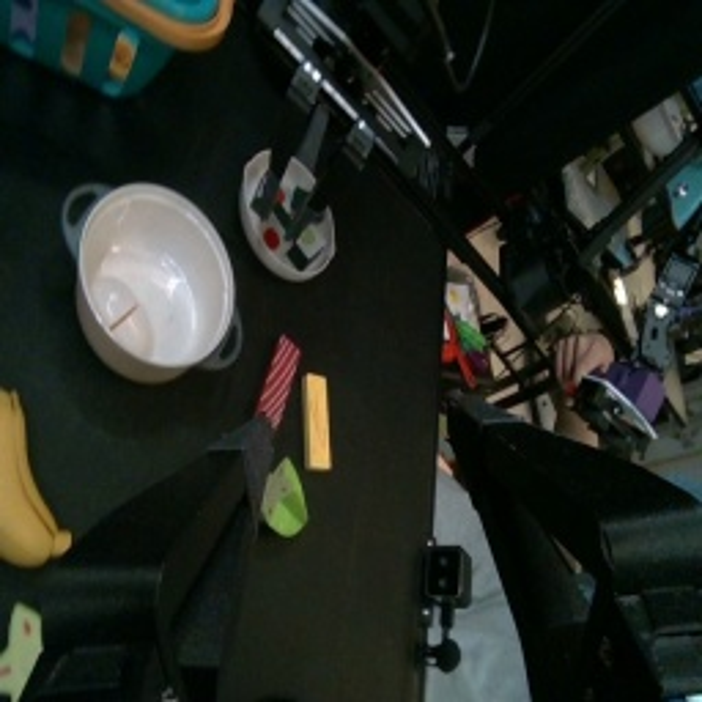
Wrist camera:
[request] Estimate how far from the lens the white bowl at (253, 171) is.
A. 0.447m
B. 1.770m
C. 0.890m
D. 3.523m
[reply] A
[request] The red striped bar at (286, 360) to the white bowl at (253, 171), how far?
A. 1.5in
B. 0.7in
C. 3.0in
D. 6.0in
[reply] D
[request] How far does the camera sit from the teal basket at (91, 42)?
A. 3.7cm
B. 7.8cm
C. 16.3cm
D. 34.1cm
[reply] D
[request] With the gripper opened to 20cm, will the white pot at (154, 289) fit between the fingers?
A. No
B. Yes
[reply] B
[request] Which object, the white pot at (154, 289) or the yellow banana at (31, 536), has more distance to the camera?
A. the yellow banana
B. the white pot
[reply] B
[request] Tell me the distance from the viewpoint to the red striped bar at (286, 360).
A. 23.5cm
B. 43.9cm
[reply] B
